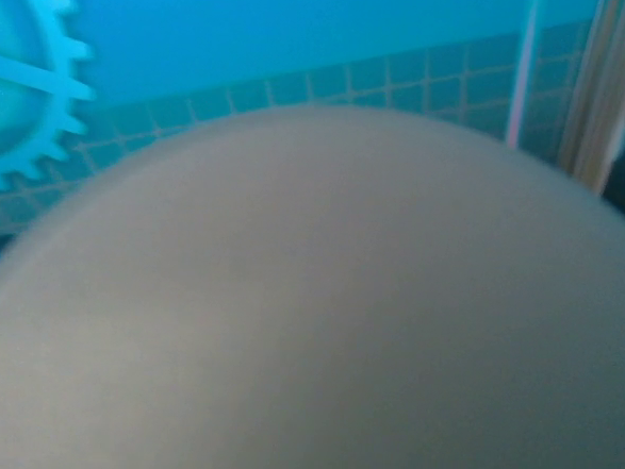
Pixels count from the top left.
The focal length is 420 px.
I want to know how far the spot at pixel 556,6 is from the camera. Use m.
0.367 m.
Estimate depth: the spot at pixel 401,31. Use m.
0.367 m.
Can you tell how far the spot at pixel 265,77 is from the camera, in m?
0.378 m.
